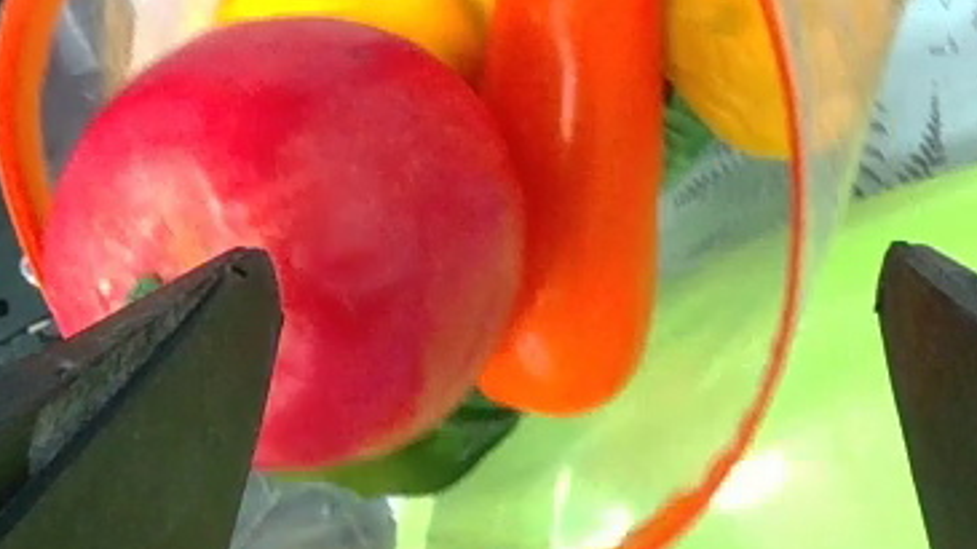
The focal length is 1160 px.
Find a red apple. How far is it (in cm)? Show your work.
Pixel: (298, 143)
Edge pixels: (111, 99), (485, 359)
Span in the image = √((485 - 111)² + (359 - 99)²) = 455 px
True span ≈ 7.0 cm
Depth = focal length × true span / span in the image = 1160 × 7.0 / 455 = 17.8 cm
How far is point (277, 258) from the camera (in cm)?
16.0
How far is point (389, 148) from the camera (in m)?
0.173
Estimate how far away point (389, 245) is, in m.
0.168
